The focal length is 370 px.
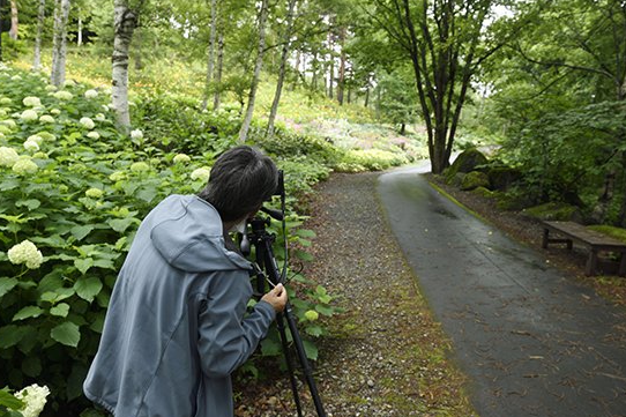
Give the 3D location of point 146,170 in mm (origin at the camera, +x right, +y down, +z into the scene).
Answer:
(-1647, -377, 3673)

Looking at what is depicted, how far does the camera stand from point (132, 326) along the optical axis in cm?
140

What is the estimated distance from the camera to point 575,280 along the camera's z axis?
17.5 ft

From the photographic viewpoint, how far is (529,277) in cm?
539

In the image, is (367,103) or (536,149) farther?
(367,103)

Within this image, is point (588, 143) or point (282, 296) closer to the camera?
point (282, 296)

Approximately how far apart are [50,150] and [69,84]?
5414mm

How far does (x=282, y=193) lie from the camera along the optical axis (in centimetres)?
193

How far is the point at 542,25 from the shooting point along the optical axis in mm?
10685

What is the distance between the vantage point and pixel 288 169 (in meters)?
9.80

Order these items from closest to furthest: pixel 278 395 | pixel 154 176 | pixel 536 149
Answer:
1. pixel 278 395
2. pixel 154 176
3. pixel 536 149

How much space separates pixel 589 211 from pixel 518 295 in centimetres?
670

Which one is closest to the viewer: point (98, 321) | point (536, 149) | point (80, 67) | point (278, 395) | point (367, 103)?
point (98, 321)

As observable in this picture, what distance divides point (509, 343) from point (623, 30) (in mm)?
10893

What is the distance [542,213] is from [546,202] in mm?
1049

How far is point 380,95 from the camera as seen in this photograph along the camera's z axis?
33734 mm

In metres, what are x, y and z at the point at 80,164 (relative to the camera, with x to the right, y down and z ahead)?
(-2.16, -0.41, 3.45)

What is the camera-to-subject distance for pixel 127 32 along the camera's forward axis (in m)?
6.66

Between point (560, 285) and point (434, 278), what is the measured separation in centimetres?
169

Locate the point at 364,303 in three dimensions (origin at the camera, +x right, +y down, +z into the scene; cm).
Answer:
(62, 114, 450)

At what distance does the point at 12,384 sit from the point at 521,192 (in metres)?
10.4

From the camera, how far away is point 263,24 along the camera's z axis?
9870 mm

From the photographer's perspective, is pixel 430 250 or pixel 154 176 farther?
pixel 430 250
